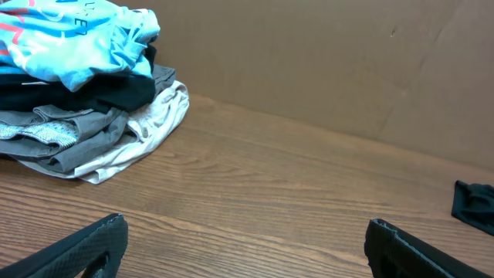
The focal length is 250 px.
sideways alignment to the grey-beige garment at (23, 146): 24.7 cm left
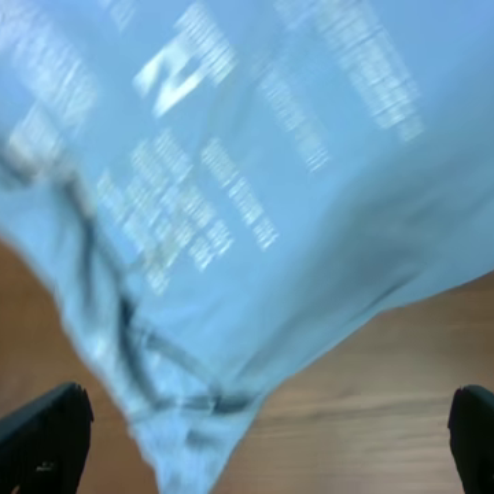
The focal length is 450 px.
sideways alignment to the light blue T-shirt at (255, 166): 1.1 cm left
